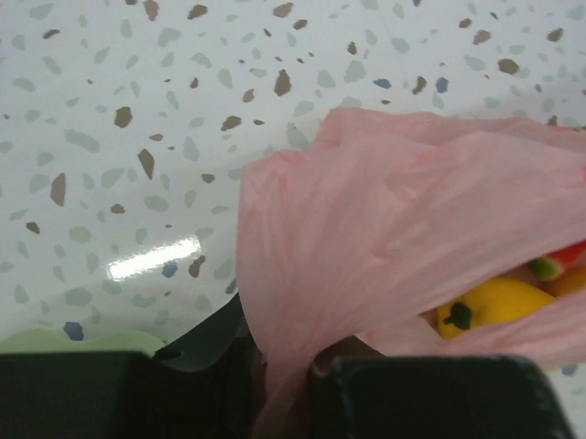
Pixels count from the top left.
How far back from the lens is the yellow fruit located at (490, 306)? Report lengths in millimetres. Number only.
252
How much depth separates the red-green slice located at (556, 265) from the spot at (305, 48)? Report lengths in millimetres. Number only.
52
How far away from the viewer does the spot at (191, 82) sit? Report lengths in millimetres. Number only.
310
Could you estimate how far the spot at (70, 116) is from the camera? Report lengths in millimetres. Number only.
298
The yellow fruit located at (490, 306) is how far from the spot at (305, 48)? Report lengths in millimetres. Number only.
264
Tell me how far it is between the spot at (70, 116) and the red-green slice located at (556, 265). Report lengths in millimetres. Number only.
409
